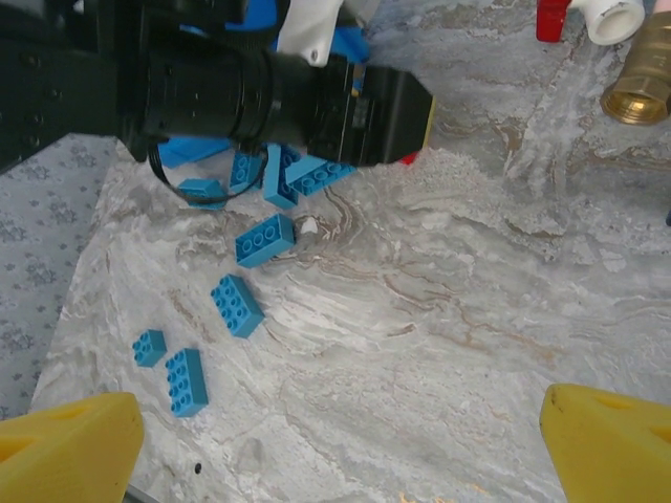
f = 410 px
> Starting at the light blue brick at (268, 238) and applying the offset to the brass fitting twice, on which side of the brass fitting do you land, left or right?
right
> When rendering a z-buffer whose values increase with distance from the camera, which has the larger value, the brass fitting or the light blue brick at (268, 238)?
the light blue brick
> To push the brass fitting away from the gripper, which side of it should your hand go on, left or right, as seen from the camera?
left
> Once the picture is rotated 180 degrees, which would have the smaller top-origin y pixel value, the light blue brick at (268, 238) or the brass fitting?
the light blue brick
> Which of the brass fitting or the light blue brick at (268, 238) sits with a smaller gap to the image's upper border?
the brass fitting
> Would a depth camera at this viewpoint give the light blue brick at (268, 238) a greater depth reading than the brass fitting?
yes
